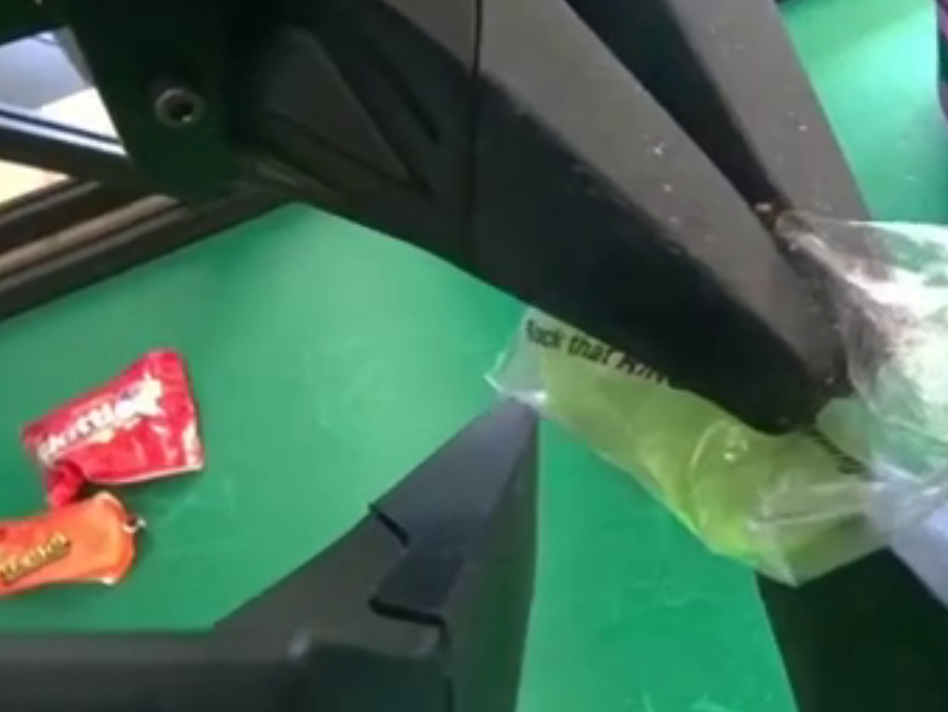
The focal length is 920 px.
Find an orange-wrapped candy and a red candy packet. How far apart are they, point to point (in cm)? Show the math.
Orange-wrapped candy: pixel (71, 545), depth ≈ 37.2 cm
Red candy packet: pixel (116, 438), depth ≈ 40.3 cm
Difference across the image ≈ 3.9 cm
Depth difference = 40.3 − 37.2 = 3.1 cm
Total distance = √(difference across the image² + depth difference²) = √(3.9² + 3.1²) = 5.0 cm
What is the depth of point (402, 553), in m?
0.068
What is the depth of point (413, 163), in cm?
9.0
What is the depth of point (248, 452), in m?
0.406
